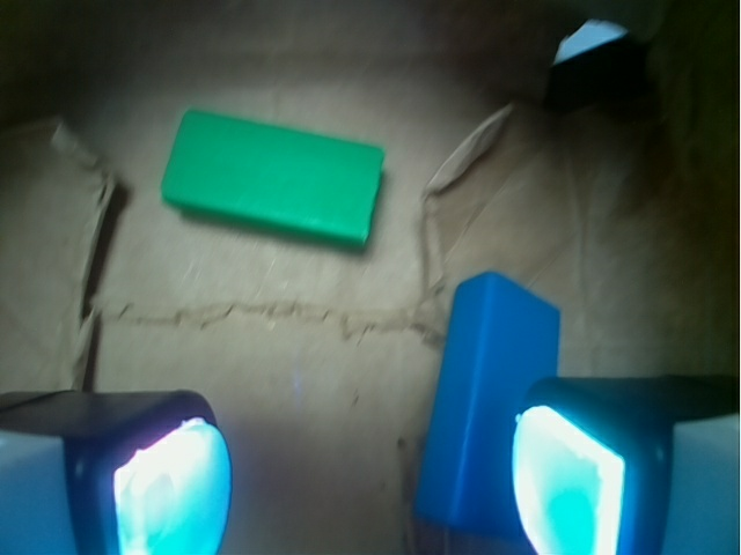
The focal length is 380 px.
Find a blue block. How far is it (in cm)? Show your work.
Location: (486, 405)
Edge pixels: (466, 532), (515, 284)
Size in the image = √((515 - 466)² + (532 - 284)²) = 253 px
True size ≈ 6.3 cm
Distance = focal length · true size / size in the image = 380 · 6.3 / 253 = 9.5 cm
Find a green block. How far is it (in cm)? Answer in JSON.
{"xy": [274, 176], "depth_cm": 11.1}
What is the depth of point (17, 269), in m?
0.115
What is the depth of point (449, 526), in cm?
8.0
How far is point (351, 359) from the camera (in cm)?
11.8
